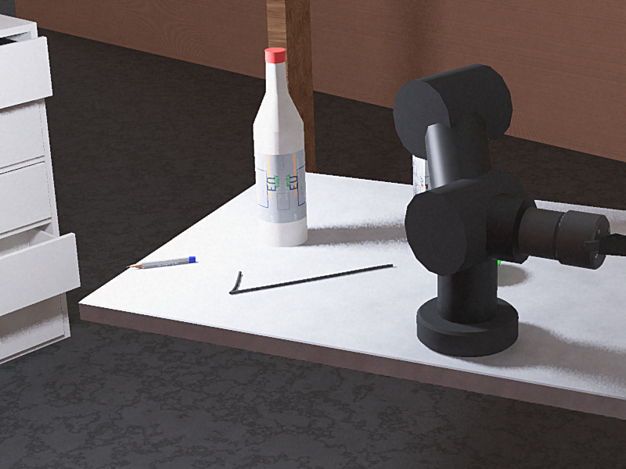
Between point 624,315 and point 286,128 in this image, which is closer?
point 624,315

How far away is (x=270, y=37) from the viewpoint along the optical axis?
10.773ft

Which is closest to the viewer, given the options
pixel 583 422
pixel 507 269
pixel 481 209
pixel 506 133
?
pixel 481 209

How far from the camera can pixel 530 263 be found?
6.509ft

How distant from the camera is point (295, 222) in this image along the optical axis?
206.6 cm

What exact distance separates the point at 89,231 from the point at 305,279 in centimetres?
208.7

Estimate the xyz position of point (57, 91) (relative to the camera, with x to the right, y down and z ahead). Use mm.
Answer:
(-1029, -578, 5428)

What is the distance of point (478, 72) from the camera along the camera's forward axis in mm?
1662

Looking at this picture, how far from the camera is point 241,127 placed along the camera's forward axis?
15.948 feet

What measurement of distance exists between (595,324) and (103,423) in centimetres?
138.3

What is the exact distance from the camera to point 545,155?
4.45 meters

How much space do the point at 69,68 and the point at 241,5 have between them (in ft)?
2.76

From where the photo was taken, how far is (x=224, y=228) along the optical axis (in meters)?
2.16

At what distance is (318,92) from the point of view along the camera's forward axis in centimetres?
527.2

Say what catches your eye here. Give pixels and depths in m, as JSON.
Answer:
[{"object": "pencil", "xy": [164, 262], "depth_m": 2.016}]

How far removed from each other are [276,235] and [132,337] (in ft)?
4.15

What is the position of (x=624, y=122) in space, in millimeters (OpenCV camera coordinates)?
(996, -360, 4318)

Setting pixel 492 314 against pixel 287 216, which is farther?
pixel 287 216
